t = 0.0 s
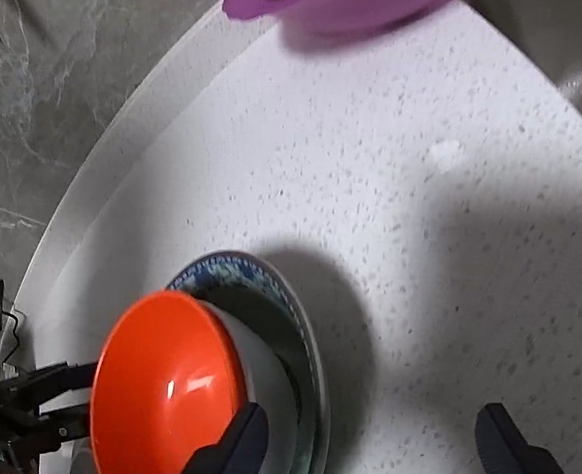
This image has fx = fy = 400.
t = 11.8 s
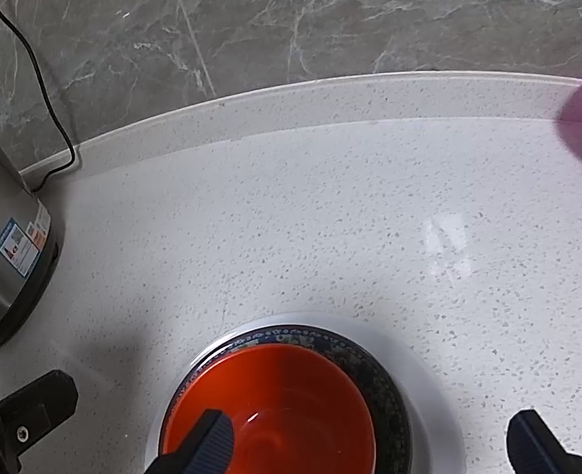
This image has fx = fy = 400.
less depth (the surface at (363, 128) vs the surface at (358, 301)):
the surface at (358, 301)
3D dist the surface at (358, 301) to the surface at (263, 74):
30.6 cm
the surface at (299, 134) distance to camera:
48.3 cm
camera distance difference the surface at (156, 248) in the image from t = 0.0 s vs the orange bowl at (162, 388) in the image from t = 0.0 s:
15.2 cm
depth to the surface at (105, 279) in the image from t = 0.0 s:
41.7 cm
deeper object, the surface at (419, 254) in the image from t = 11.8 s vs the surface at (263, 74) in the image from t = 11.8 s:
the surface at (263, 74) in the image from t = 11.8 s
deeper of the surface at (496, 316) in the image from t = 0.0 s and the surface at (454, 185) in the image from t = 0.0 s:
the surface at (454, 185) in the image from t = 0.0 s
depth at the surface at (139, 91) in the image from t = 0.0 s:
39.5 cm
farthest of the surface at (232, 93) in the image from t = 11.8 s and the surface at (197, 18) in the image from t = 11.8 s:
the surface at (232, 93) in the image from t = 11.8 s
